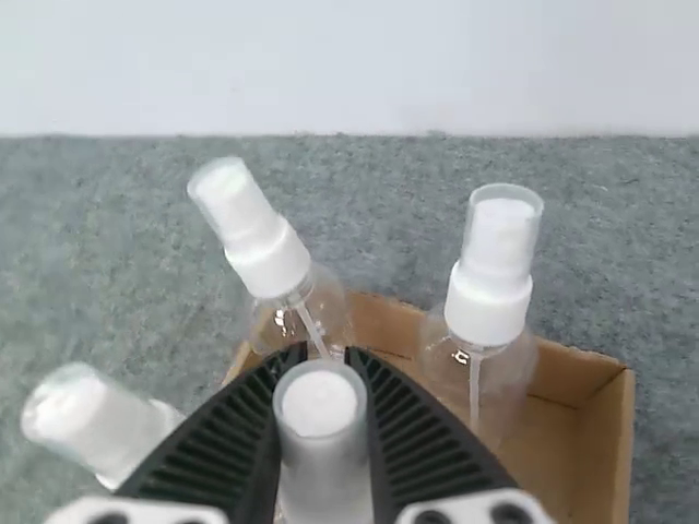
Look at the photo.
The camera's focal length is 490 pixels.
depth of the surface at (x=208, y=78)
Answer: About 18.4 in
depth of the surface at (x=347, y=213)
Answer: About 16.8 in
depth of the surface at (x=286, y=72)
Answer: About 17.8 in
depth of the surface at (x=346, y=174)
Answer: About 17.9 in
